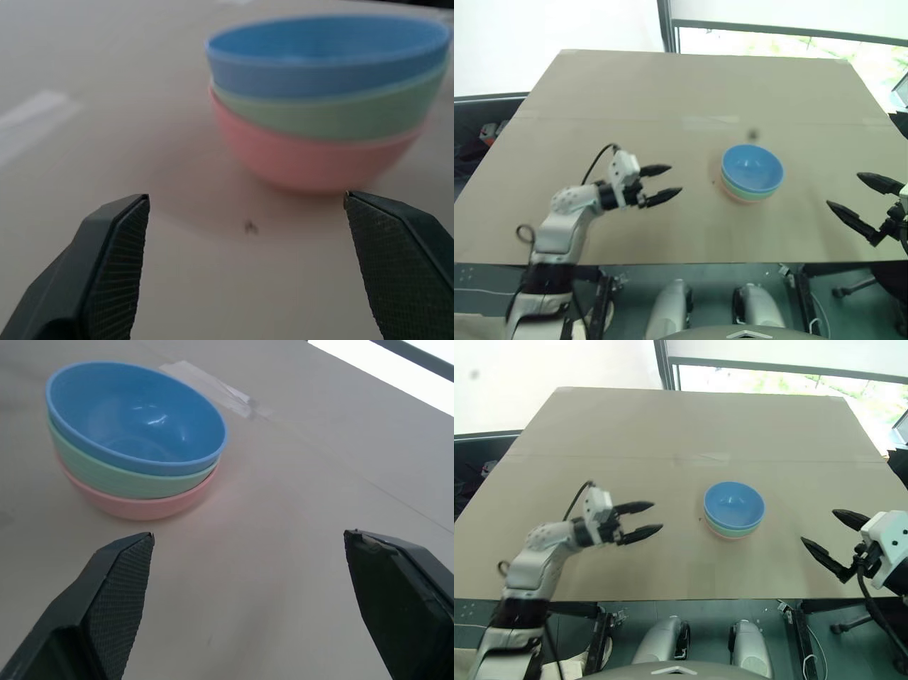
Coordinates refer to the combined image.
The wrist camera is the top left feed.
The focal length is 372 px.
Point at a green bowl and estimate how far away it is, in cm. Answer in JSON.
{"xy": [327, 106], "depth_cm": 18.5}
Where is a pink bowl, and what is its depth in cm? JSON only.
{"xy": [313, 154], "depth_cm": 20.2}
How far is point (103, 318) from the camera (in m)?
0.065
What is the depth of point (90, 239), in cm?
7.2
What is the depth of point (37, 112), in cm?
32.9
